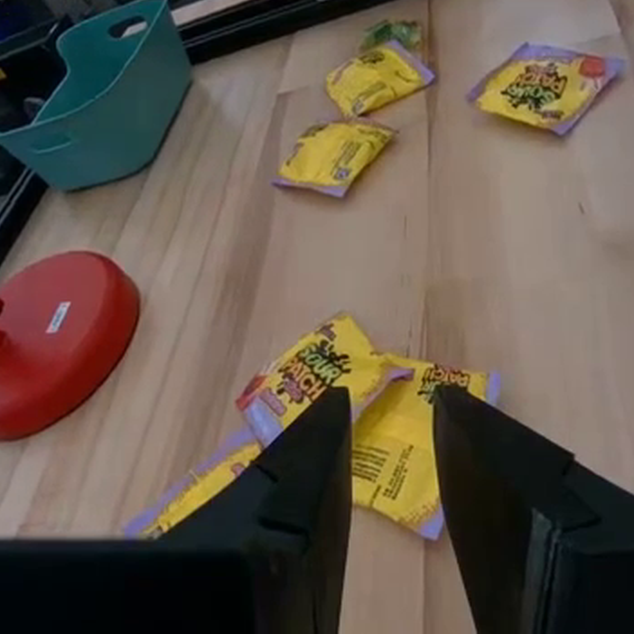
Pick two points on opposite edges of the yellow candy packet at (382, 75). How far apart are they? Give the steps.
Actual size: about 7.5 cm
Opposite edges: (333, 100), (417, 58)
Size in pixels = sqrt((417 - 333)^2 + (100 - 58)^2) = 94 px
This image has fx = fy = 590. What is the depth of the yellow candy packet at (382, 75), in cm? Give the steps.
Depth = focal length * actual size / size in pixels = 590 * 7.5 / 94 = 47.1 cm
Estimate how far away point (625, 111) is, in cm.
36.0
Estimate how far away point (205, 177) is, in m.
0.485
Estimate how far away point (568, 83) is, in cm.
38.1
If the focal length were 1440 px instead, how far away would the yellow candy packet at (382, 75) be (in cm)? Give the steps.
Depth = focal length * actual size / size in pixels = 1440 * 7.5 / 94 = 114.9 cm
